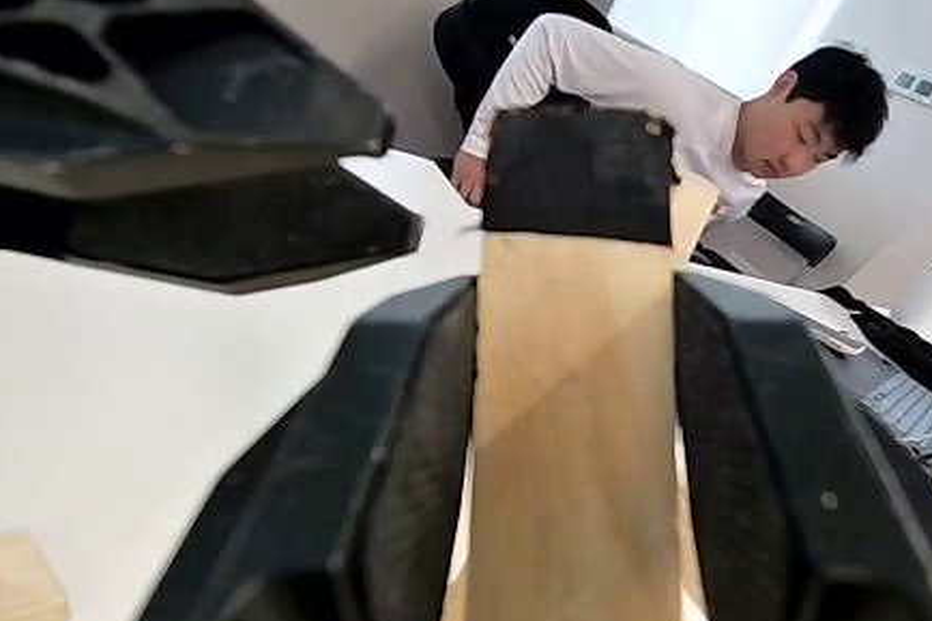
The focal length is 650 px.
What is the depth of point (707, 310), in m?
0.081
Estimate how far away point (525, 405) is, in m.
0.090
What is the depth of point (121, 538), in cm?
27.9
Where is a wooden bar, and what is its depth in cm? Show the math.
Pixel: (578, 478)
Edge pixels: (475, 427), (672, 437)
Size in pixels = sqrt((672 - 475)^2 + (437 - 427)^2) = 197 px
Physical size ≈ 2.7 cm
Distance = focal length * physical size / size in pixels = 650 * 2.7 / 197 = 8.9 cm
